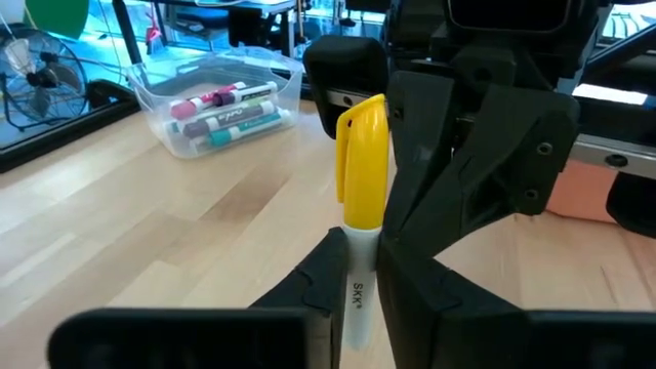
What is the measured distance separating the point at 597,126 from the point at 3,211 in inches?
17.82

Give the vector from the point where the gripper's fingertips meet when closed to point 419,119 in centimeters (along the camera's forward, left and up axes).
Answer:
(2.0, -2.4, 4.6)

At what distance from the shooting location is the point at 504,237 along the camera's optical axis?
30.8cm

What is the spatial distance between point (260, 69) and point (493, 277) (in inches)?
17.99

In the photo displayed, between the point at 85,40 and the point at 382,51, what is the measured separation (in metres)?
4.076

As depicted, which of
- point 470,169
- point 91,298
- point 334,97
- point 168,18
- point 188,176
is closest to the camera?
point 470,169

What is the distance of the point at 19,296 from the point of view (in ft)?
0.784

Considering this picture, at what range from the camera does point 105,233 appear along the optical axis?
0.965 ft

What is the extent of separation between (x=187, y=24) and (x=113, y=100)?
9.521ft

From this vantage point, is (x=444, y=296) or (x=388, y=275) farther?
(x=388, y=275)

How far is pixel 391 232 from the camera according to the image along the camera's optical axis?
11.1cm

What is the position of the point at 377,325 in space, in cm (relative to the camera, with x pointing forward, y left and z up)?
(23.1, -3.2, -9.6)

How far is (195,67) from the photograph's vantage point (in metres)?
0.583

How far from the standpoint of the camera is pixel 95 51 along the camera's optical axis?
10.079ft

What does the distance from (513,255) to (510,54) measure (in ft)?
0.704

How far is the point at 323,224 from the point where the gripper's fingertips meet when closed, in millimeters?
205

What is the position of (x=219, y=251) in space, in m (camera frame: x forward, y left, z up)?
(0.282, 0.095, -0.054)

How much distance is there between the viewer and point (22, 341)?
212 mm

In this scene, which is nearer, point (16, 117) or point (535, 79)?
point (535, 79)

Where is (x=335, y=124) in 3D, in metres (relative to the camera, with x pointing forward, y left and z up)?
(0.202, -0.003, 0.038)

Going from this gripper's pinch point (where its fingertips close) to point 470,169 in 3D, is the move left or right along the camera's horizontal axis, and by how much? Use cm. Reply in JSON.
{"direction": "right", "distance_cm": 3.9}

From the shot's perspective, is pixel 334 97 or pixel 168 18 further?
pixel 168 18

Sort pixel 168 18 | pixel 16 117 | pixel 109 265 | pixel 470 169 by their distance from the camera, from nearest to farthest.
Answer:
1. pixel 470 169
2. pixel 109 265
3. pixel 16 117
4. pixel 168 18

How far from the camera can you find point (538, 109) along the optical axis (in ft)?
0.357

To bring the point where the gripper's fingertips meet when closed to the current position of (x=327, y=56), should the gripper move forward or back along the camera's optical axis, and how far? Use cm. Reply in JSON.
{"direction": "forward", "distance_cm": 5.2}

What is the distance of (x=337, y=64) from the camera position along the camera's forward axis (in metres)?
0.161

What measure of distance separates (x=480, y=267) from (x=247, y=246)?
198 millimetres
